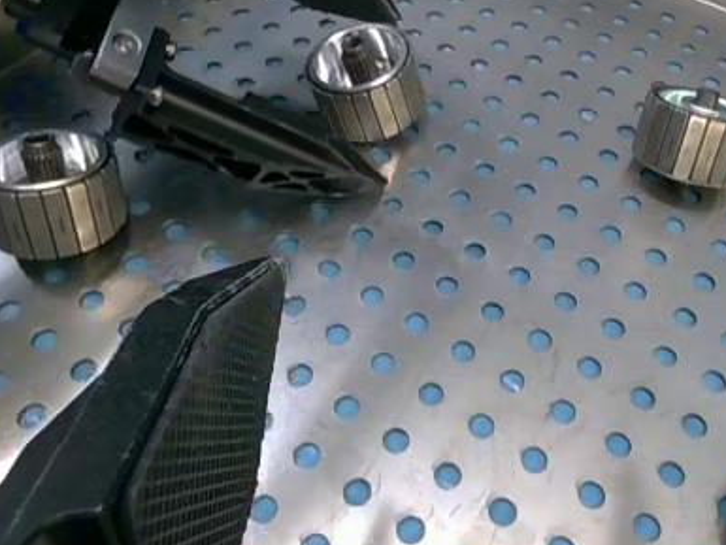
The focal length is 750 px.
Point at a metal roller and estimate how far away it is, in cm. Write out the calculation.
Position in the image: (48, 183)
Edges: (33, 130), (65, 257)
Span in the image = √((65 - 33)² + (257 - 130)²) = 131 px
Actual span ≈ 3.4 cm
Depth = focal length · actual span / span in the image = 750 · 3.4 / 131 = 19.5 cm
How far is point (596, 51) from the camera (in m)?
0.277
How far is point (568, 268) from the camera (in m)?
0.210
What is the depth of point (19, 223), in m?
0.187
